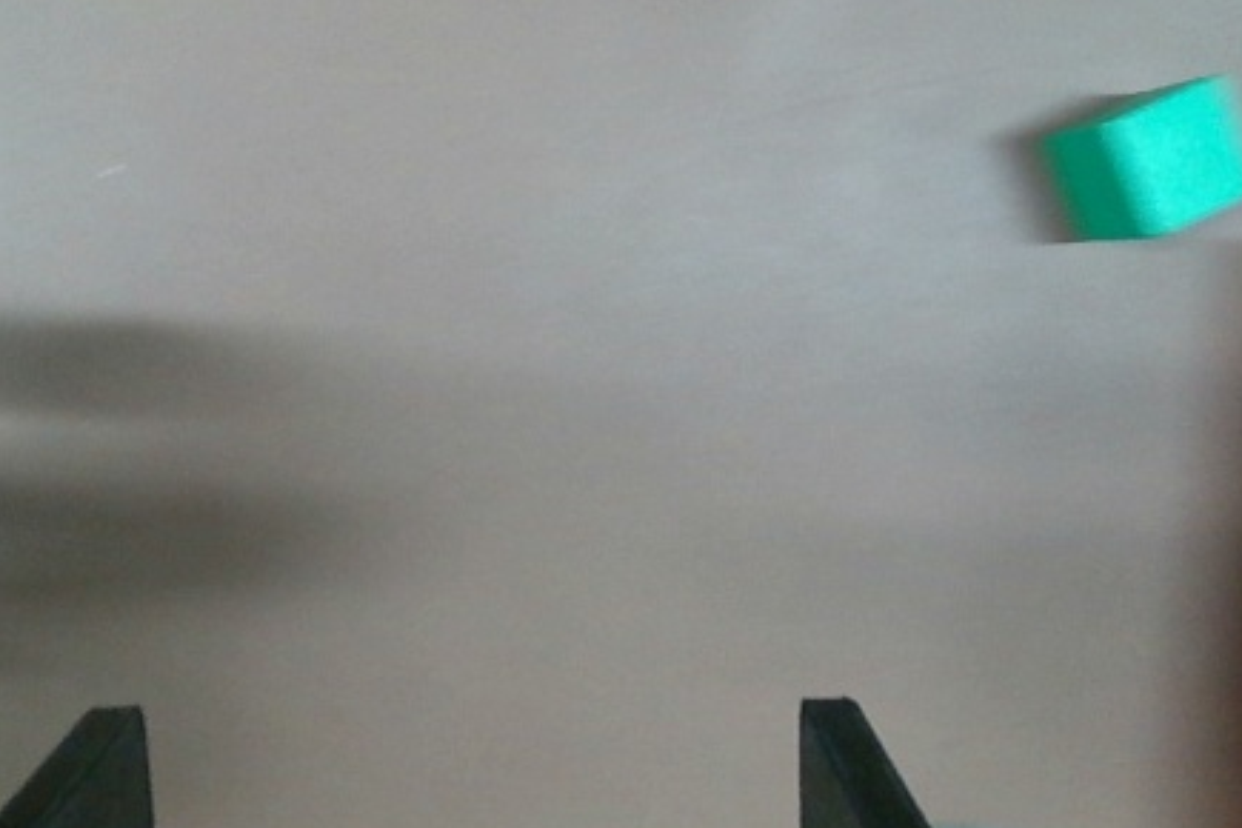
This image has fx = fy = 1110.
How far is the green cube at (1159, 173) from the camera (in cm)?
41.7
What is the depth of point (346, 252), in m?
0.436
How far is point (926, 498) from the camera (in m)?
0.466
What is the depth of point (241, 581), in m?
0.439
